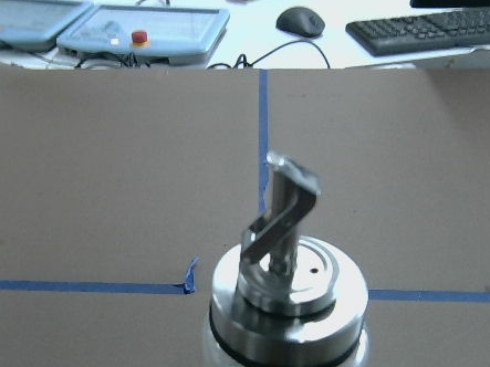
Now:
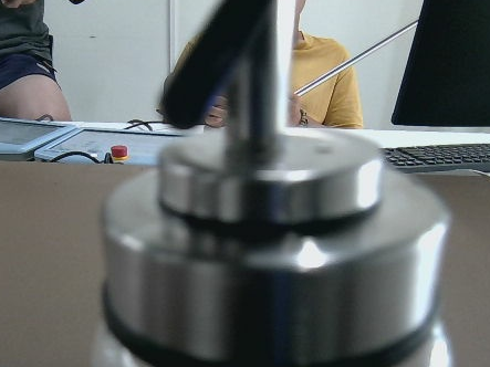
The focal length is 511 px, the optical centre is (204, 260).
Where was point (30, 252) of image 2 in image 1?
[81, 174]
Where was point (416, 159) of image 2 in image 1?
[439, 30]
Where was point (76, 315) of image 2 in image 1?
[128, 235]
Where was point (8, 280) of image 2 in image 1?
[69, 203]
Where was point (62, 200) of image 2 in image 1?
[98, 115]
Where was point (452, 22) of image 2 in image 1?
out of view
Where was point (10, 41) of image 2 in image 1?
out of view
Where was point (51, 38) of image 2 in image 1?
out of view
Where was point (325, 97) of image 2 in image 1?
out of view
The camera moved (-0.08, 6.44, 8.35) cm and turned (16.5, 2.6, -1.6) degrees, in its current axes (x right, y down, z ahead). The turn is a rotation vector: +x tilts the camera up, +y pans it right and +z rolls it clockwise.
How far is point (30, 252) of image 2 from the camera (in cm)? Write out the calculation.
In image 1: (81, 174)
Lens distortion: small
Corrected for the turn = (81, 174) rotated by (-16.5, -2.6, 1.6) degrees = (57, 318)
Shift in y = 318 − 252 = 66 px
Pixels from centre = 318 − 260 = 58 px
Depth = (focal length × move down − pixels from centre × move ahead) / shift = (511 × 6.44 − 58 × 8.35) / 66 = (3290.84 − 484.3) / 66 = 2806.54 / 66 = 42.5 cm
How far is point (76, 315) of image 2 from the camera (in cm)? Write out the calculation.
In image 1: (128, 235)
Lens distortion: small
Corrected for the turn = (128, 235) rotated by (-16.5, -2.6, 1.6) degrees = (100, 382)
Shift in y = 382 − 315 = 67 px
Pixels from centre = 382 − 260 = 122 px
Depth = (focal length × move down − pixels from centre × move ahead) / shift = (511 × 6.44 − 122 × 8.35) / 67 = (3290.84 − 1018.7) / 67 = 2272.14 / 67 = 33.9 cm
